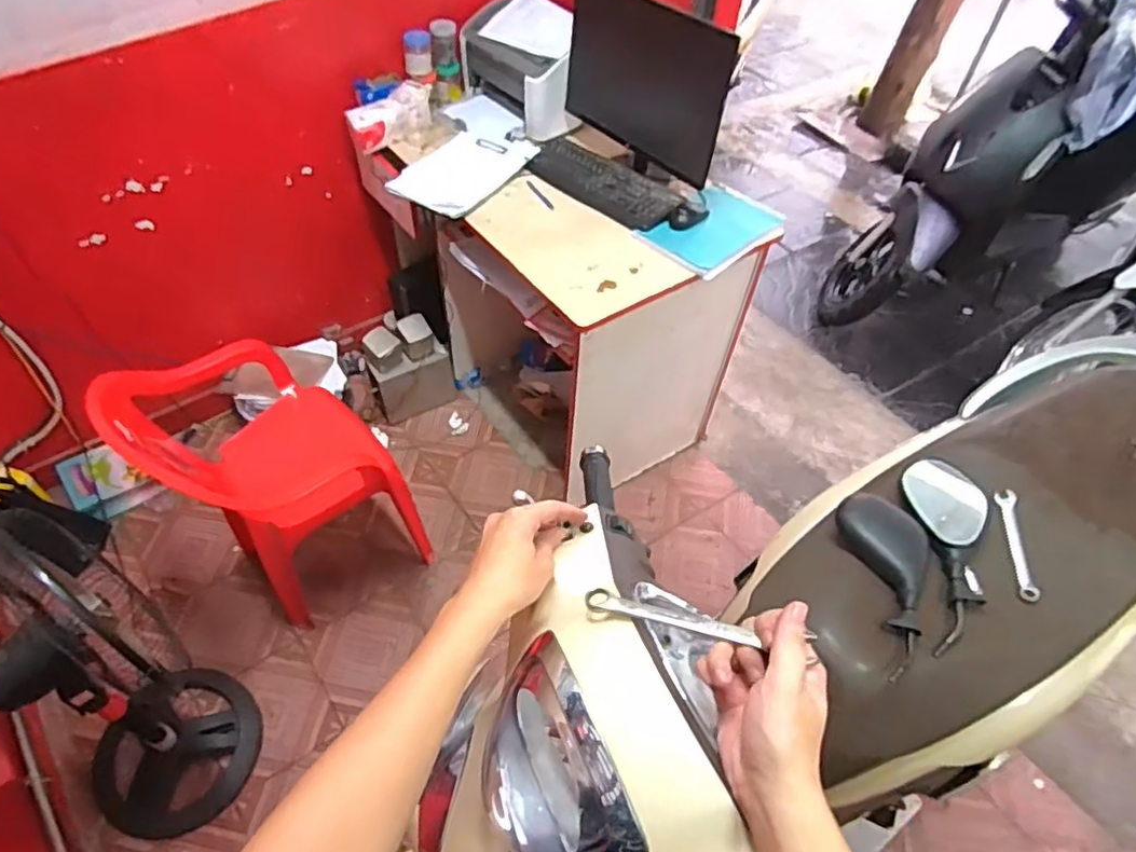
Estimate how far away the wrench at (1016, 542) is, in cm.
87.2
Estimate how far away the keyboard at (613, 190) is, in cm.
156.5
